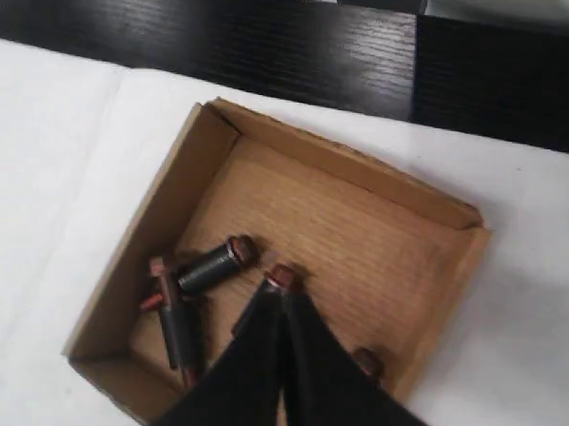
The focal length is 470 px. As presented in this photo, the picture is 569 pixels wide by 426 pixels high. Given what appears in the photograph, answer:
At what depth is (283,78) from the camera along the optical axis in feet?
0.916

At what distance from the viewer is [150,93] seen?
0.309 meters

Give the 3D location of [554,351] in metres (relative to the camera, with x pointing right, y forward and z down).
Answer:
(0.122, 0.215, 0.063)

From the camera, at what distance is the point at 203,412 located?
68mm

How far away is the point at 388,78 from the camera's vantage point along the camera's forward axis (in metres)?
0.258

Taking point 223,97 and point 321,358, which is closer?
point 321,358

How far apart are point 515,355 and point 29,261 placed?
0.300m

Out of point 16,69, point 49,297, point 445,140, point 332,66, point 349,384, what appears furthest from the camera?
point 16,69

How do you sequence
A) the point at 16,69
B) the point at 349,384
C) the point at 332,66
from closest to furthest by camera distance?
the point at 349,384 < the point at 332,66 < the point at 16,69

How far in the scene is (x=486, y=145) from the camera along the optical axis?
0.236 metres

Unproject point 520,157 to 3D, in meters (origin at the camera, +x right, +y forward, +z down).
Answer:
(0.116, 0.230, -0.027)

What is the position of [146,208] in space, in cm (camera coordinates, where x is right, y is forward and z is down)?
(-7.1, 24.0, -0.2)

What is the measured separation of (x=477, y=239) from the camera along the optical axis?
0.195 metres

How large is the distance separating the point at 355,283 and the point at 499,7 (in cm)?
15.6

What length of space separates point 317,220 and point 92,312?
0.414 ft

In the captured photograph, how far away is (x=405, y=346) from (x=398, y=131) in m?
0.112

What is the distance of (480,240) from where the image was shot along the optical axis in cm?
19.4

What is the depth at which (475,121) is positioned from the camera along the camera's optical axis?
24.0cm

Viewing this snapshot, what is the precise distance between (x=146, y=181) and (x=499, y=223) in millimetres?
208

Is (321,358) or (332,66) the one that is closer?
(321,358)

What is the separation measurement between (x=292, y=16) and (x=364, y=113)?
0.080m

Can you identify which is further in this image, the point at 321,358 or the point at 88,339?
the point at 88,339

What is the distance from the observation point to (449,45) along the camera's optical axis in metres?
0.250
